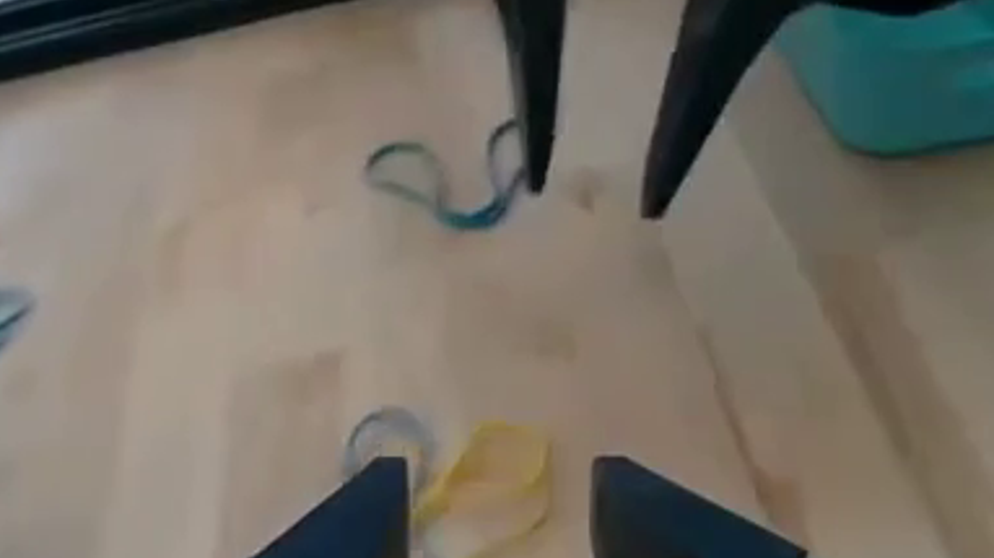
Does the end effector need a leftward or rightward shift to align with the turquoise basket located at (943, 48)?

Right.

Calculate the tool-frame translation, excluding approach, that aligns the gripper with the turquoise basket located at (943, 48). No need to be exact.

18 cm right, then 6 cm up.

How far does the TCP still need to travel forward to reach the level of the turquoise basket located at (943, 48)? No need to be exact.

Approximately 23 cm.

